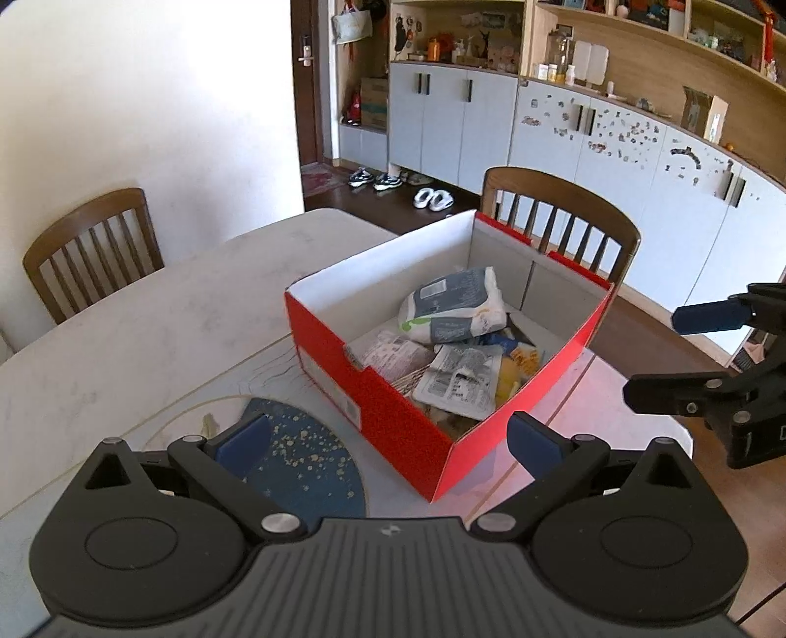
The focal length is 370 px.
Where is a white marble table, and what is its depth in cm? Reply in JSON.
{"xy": [148, 319], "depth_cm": 45.0}
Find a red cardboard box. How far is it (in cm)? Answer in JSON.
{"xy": [388, 417], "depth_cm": 27.1}
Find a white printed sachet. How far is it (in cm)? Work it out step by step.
Pixel: (462, 381)
Opposite edges: (423, 376), (497, 385)
Apparent size = sqrt((497 - 423)^2 + (385 - 376)^2) = 75 px
True size: about 6.7 cm
Depth = focal length * true size / apparent size = 370 * 6.7 / 75 = 33.1 cm
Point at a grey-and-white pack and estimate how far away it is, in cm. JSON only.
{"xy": [455, 307], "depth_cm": 39.1}
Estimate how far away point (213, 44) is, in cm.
78.4
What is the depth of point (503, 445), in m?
0.331
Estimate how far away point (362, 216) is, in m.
2.284
